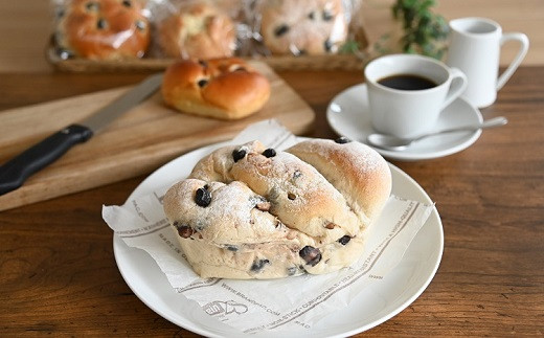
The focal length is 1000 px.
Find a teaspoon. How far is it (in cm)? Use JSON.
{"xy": [408, 141], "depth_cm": 90.9}
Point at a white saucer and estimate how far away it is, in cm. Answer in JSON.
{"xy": [429, 148], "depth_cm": 90.9}
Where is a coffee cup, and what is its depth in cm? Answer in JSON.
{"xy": [410, 92], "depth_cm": 90.1}
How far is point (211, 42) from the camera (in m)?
1.069
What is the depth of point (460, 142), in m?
0.908
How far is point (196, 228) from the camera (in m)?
0.732
